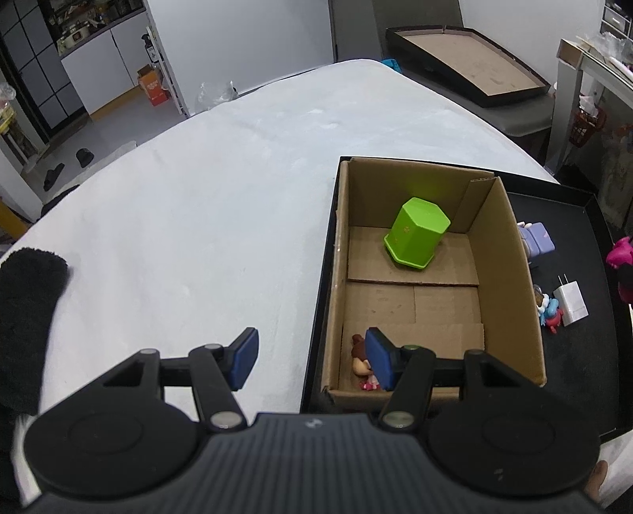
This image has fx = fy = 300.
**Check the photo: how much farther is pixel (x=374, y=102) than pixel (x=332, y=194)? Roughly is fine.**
That's about 11cm.

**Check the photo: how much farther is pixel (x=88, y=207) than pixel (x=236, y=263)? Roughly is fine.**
That's about 11cm.

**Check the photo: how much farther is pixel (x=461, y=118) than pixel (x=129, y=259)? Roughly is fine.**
That's about 7cm.

